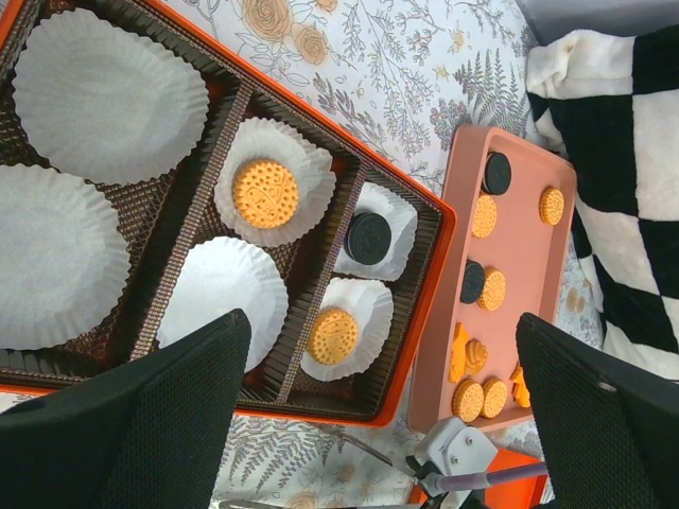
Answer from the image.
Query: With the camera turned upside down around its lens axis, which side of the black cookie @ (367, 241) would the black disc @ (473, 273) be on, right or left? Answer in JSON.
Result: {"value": "left"}
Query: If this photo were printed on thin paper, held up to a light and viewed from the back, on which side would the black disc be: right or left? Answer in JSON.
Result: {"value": "left"}
